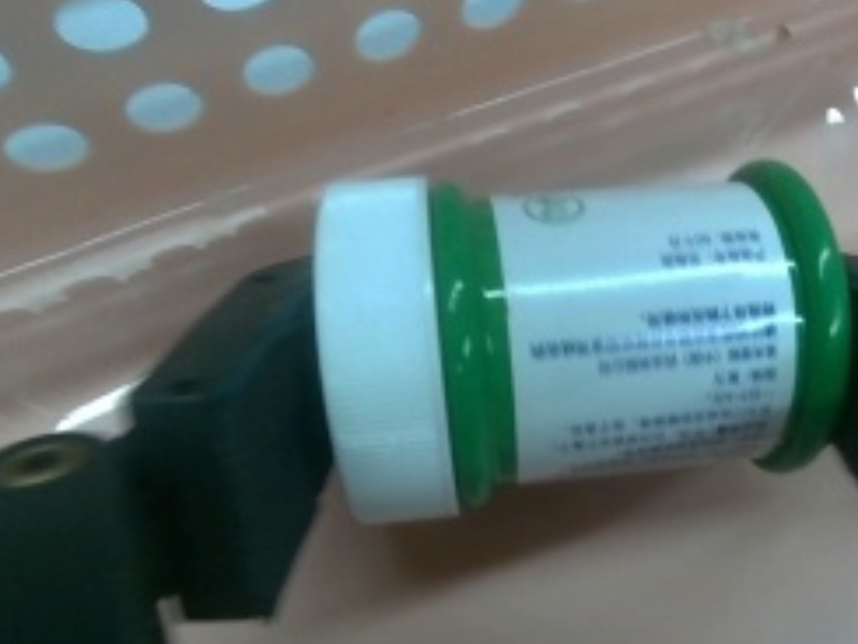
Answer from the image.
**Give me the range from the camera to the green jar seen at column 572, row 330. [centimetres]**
7.4 cm

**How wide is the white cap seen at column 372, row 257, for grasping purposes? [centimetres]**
1.2 cm

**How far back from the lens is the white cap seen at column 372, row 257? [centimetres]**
7.5 cm

